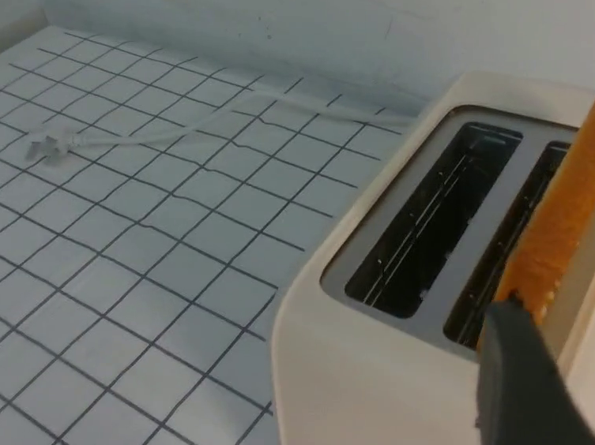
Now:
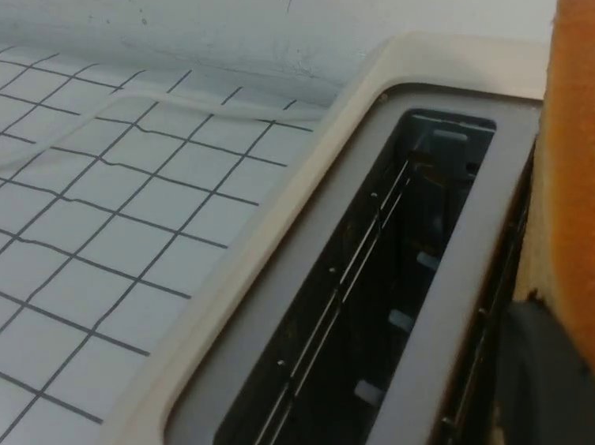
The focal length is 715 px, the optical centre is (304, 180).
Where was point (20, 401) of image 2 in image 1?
[178, 306]
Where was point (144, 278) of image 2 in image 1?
[264, 231]
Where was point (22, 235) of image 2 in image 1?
[175, 192]
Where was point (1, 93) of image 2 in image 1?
[154, 85]
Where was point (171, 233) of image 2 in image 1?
[284, 201]
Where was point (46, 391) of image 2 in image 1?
[196, 301]
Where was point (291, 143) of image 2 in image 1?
[379, 141]
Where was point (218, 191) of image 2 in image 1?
[321, 173]
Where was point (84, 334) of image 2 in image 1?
[222, 266]
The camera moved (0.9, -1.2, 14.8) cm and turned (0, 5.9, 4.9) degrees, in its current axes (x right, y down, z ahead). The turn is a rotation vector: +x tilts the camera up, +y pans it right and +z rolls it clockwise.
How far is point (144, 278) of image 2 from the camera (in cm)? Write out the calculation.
Match in image 1: (264, 231)
Lens distortion: small
Corrected for the turn = (264, 231) rotated by (0, -5.9, -4.9) degrees = (194, 238)
Parallax in x = 194 - 144 = 50 px
Pixels from centre = 194 - 304 = -110 px
Depth = (focal length * move right - pixels from centre * move ahead) / parallax = (715 * 0.9 - (-110) * 14.8) / 50 = (643.5 - (-1628)) / 50 = 2271.5 / 50 = 45.4 cm
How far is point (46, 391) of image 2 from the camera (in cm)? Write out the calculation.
Match in image 1: (196, 301)
Lens distortion: small
Corrected for the turn = (196, 301) rotated by (0, -5.9, -4.9) degrees = (130, 316)
Parallax in x = 130 - 46 = 84 px
Pixels from centre = 130 - 304 = -174 px
Depth = (focal length * move right - pixels from centre * move ahead) / parallax = (715 * 0.9 - (-174) * 14.8) / 84 = (643.5 - (-2575.2)) / 84 = 3218.7 / 84 = 38.3 cm
